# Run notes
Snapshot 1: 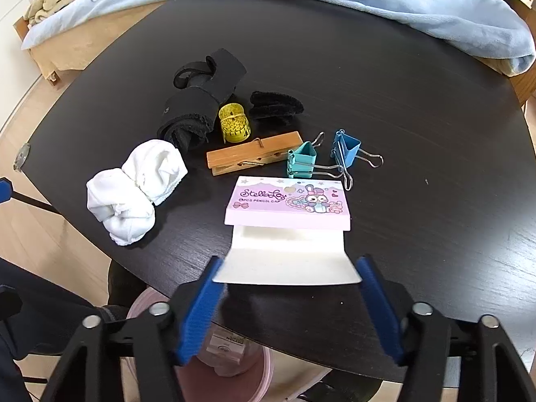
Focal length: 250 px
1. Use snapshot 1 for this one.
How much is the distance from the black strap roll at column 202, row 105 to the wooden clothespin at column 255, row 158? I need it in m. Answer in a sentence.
Between the black strap roll at column 202, row 105 and the wooden clothespin at column 255, row 158, the distance is 0.049 meters.
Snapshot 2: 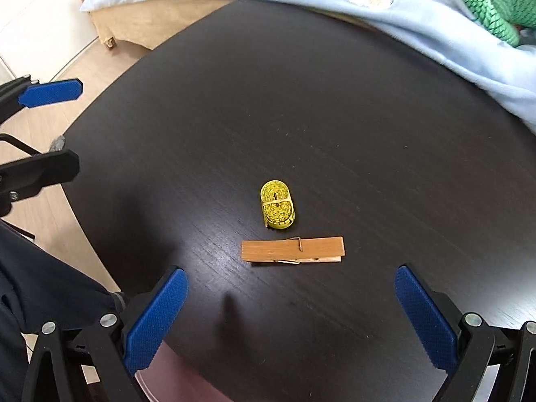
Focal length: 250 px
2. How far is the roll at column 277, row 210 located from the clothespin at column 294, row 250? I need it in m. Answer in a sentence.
The 3D distance between the roll at column 277, row 210 and the clothespin at column 294, row 250 comes to 0.027 meters.
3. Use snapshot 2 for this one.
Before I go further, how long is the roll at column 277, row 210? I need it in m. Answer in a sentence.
The longest side of the roll at column 277, row 210 is approximately 0.033 meters.
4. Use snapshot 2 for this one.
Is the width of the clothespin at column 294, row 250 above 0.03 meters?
no
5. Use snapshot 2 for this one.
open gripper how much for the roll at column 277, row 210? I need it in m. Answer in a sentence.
The width of the roll at column 277, row 210 is 0.020 meters.
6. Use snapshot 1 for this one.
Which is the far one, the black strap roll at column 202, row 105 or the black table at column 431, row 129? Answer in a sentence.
Looking at the black strap roll at column 202, row 105 and the black table at column 431, row 129, the one further back is the black table.
